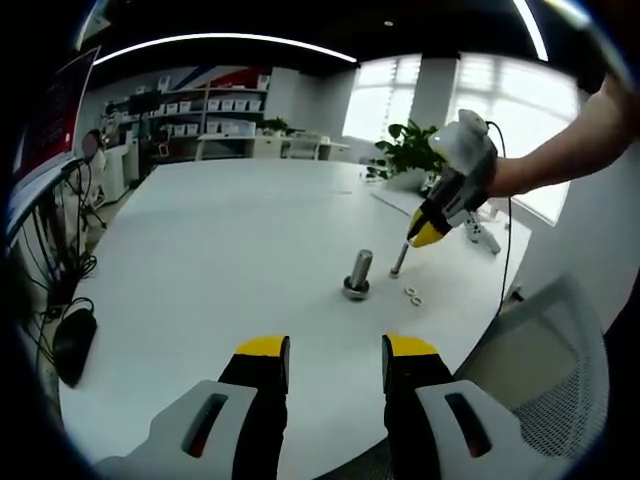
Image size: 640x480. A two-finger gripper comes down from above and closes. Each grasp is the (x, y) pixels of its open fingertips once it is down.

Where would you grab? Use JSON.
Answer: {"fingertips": [[344, 260], [373, 287]]}

